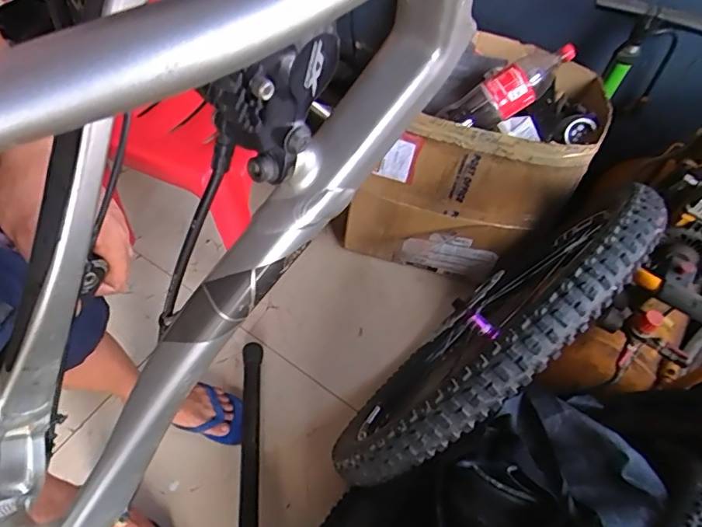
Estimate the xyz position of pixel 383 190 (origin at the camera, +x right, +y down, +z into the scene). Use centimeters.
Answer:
(7.2, -16.3, 113.6)

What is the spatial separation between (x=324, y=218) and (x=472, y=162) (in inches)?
32.89

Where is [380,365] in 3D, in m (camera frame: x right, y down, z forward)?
(0.073, 0.249, 1.244)

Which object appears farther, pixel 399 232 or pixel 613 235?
pixel 399 232

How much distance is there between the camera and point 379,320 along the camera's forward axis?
131.9 cm

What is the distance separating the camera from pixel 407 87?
19.0 cm

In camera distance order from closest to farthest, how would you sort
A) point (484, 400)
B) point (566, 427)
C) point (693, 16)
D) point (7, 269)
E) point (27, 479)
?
point (27, 479)
point (7, 269)
point (484, 400)
point (566, 427)
point (693, 16)

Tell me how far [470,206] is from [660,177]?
1.216 ft

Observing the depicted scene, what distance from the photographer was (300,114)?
175mm

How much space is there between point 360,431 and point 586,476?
42.8cm

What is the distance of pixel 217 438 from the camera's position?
1.097 meters

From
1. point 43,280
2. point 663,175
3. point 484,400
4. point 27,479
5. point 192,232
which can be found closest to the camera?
point 192,232

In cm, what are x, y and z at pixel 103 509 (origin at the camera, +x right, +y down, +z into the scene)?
(-14.5, 14.4, 29.9)

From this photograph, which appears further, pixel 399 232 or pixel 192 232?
pixel 399 232

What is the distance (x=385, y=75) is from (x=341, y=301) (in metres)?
1.141

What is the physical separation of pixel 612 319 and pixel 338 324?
0.648 meters

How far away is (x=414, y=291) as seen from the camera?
4.385ft

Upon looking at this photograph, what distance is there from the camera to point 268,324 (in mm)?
1243

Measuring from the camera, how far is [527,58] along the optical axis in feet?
3.542

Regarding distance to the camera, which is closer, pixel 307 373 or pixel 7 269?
pixel 7 269

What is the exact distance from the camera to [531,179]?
1004 millimetres

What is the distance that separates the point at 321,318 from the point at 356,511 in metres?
0.578

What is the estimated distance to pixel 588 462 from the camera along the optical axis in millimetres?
632
